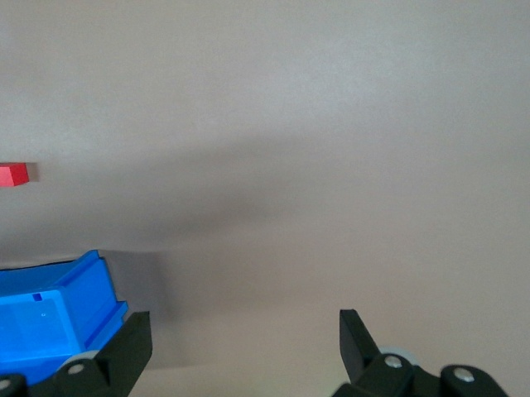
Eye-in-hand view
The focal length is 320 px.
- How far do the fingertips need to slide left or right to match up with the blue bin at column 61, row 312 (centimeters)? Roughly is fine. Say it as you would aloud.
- Left twenty-nine centimetres.
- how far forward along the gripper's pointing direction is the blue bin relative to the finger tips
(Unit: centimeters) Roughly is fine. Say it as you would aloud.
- Twenty-nine centimetres.
